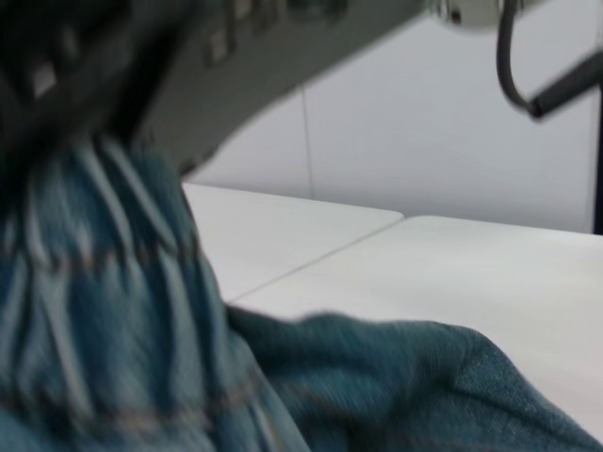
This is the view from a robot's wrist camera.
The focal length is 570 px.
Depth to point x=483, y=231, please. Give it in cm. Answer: 62.6 cm.
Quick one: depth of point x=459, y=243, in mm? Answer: 592 mm.
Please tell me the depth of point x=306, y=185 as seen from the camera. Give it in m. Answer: 0.856 m.
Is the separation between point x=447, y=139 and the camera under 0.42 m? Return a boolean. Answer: False
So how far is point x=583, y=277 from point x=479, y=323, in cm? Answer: 12.4 cm.
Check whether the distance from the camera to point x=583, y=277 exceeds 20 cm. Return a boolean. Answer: True
